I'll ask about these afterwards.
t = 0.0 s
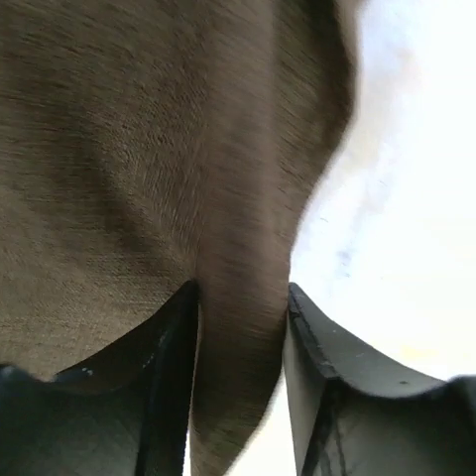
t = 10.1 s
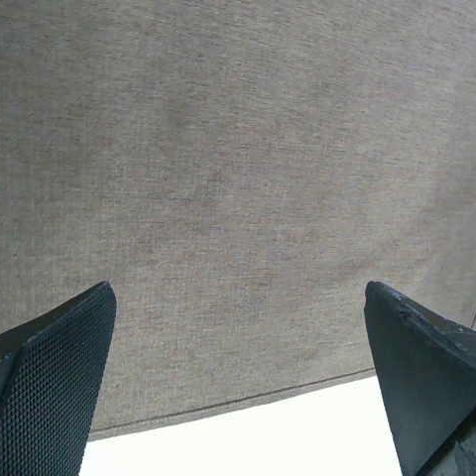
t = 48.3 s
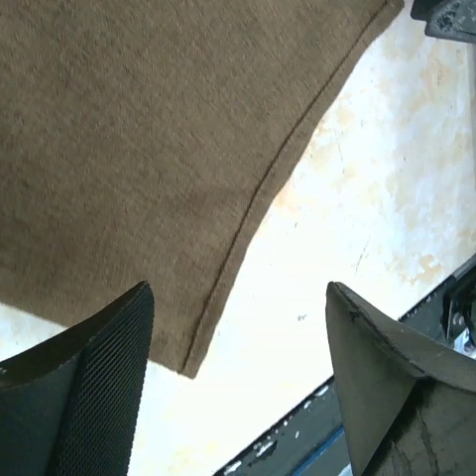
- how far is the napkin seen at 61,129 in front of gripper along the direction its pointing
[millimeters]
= 49
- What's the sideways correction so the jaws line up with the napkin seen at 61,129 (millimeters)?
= 65 to the left
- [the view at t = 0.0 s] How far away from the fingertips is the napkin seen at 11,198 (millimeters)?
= 79
